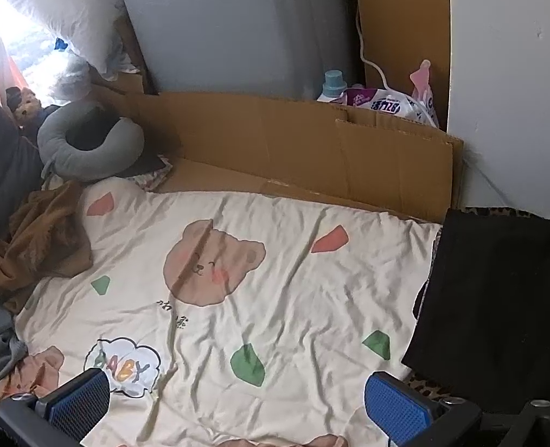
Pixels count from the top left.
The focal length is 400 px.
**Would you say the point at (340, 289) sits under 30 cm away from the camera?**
No.

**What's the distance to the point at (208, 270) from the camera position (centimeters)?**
Approximately 77 cm.

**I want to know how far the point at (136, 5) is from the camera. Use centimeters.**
Approximately 87 cm.

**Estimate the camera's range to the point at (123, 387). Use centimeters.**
Approximately 61 cm.

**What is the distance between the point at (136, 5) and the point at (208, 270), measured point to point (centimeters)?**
Approximately 69 cm.

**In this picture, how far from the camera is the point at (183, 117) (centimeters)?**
Approximately 102 cm.

